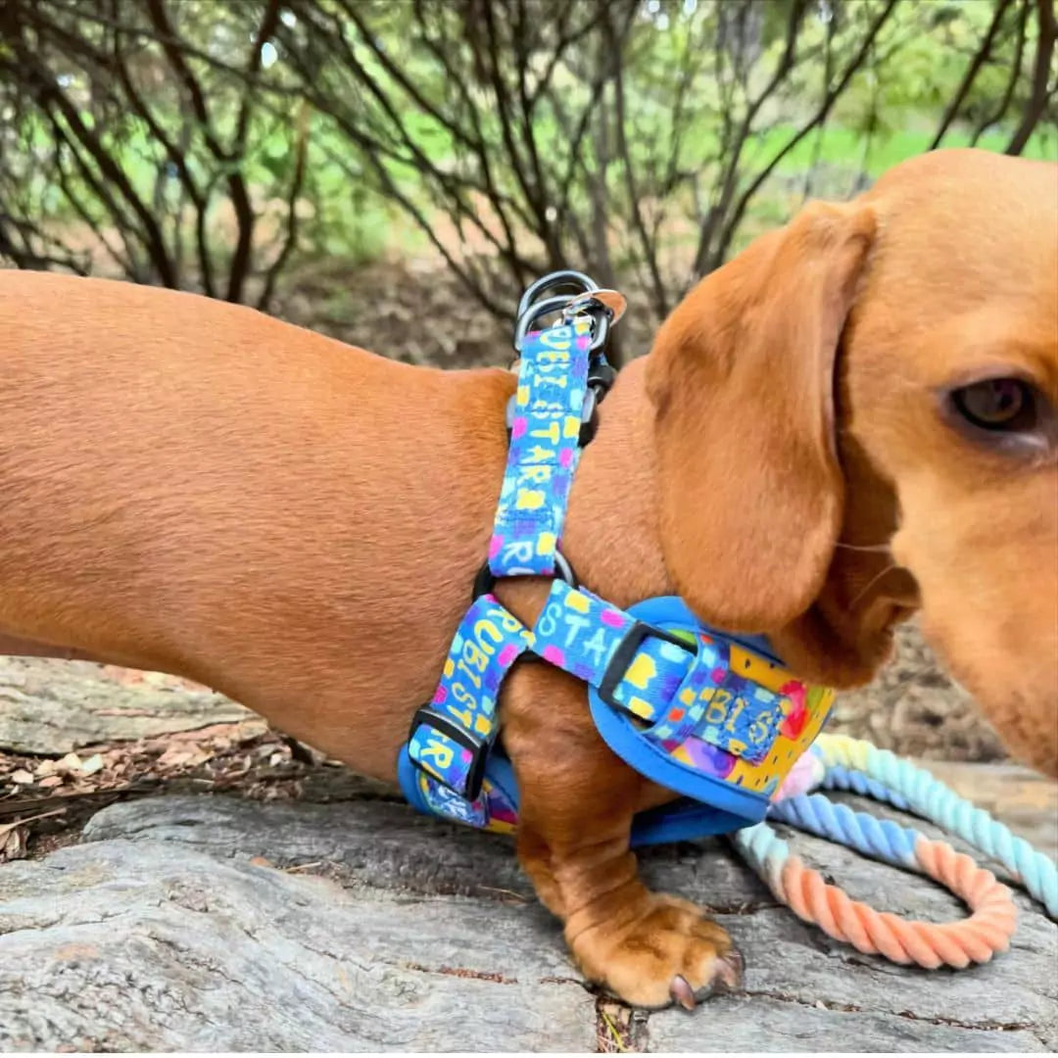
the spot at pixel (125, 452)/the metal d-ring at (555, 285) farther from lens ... the metal d-ring at (555, 285)
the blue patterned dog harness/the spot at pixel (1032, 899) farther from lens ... the spot at pixel (1032, 899)
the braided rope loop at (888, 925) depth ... 61.3 centimeters
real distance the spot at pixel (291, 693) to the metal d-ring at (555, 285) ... 20.4 centimeters
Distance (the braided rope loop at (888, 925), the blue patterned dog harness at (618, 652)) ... 16.0 centimeters
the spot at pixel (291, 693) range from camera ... 61.0 centimeters
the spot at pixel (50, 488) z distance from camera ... 57.7 centimeters
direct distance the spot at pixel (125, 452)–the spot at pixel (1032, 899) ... 40.8 centimeters
